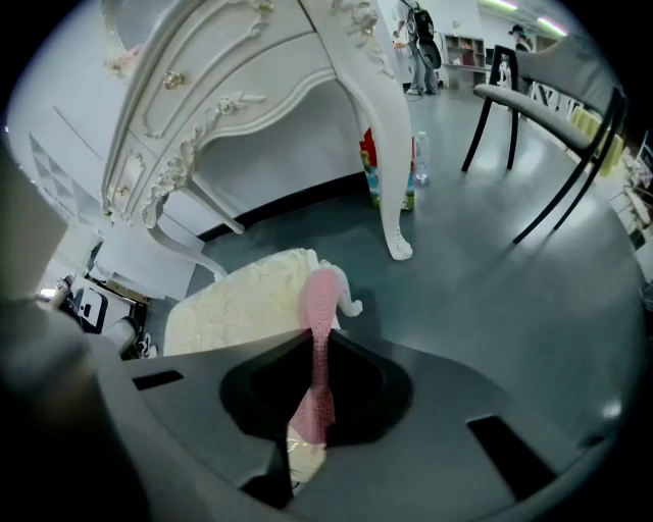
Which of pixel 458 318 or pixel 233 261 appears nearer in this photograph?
pixel 458 318

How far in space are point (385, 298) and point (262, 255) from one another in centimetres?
66.9

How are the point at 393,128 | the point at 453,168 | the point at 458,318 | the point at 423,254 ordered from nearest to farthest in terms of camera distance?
the point at 393,128
the point at 458,318
the point at 423,254
the point at 453,168

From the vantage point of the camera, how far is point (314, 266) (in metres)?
0.184

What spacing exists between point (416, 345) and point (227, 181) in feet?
3.698

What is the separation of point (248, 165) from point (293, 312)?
2.663ft

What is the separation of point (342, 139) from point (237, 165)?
1.729 ft

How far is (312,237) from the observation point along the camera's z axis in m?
0.750

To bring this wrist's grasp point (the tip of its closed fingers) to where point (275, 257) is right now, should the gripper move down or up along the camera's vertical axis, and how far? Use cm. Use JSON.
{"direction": "up", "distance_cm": 5.1}

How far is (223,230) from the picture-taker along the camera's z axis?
1095 mm

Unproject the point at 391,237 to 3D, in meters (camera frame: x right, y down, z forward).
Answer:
(0.209, -0.058, 0.451)

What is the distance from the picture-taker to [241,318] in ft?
0.473

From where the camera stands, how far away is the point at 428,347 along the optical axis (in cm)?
36.8

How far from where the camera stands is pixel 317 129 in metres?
0.527

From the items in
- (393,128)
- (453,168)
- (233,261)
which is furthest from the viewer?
(233,261)

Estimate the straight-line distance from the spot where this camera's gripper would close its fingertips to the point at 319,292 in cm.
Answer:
2.7

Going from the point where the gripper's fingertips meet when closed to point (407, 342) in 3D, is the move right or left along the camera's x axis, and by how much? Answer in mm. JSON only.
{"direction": "right", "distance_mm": 263}

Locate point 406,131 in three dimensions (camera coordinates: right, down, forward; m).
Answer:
(0.130, -0.195, 0.185)

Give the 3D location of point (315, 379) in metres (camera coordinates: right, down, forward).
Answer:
(-0.006, 0.091, 0.095)

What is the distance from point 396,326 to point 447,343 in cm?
16.7

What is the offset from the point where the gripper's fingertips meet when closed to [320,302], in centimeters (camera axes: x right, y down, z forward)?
(0.5, -1.9, 0.1)

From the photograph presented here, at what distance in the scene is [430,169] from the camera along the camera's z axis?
2.132 feet

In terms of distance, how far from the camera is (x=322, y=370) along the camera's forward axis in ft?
0.313

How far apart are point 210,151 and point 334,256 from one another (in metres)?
0.793

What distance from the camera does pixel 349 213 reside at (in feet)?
2.385

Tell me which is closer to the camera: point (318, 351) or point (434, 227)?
point (318, 351)

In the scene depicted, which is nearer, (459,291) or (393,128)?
(393,128)
